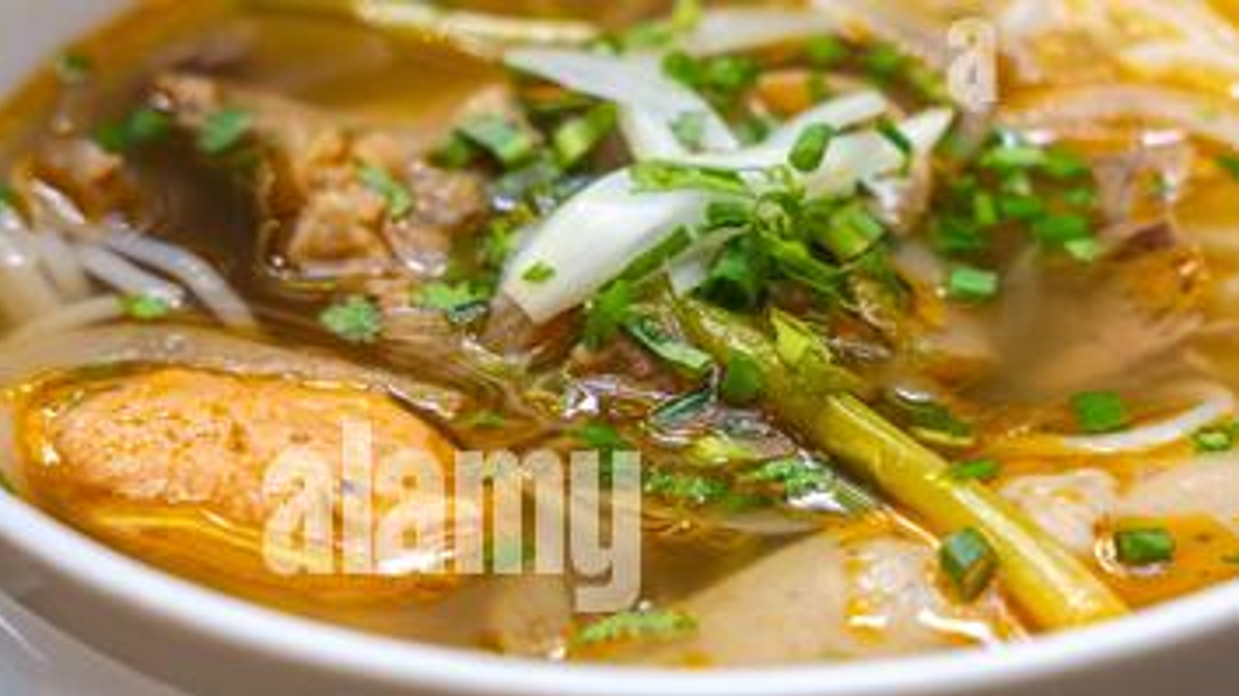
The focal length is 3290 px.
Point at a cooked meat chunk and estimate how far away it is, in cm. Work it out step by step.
Location: (239, 477)
Endpoints: (22, 431), (453, 519)
Apparent size = √((453 - 22)² + (519 - 431)²) = 440 px
Physical size ≈ 4.9 cm
Distance from the camera = focal length × physical size / apparent size = 3290 × 4.9 / 440 = 36.6 cm
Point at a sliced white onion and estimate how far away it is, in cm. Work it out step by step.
Location: (845, 155)
Endpoints: (701, 166), (946, 131)
Apparent size = √((946 - 701)² + (166 - 131)²) = 247 px
Physical size ≈ 3.0 cm
Distance from the camera = focal length × physical size / apparent size = 3290 × 3.0 / 247 = 40.0 cm
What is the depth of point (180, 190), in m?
0.423
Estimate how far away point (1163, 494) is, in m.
0.359
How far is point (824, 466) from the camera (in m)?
0.367
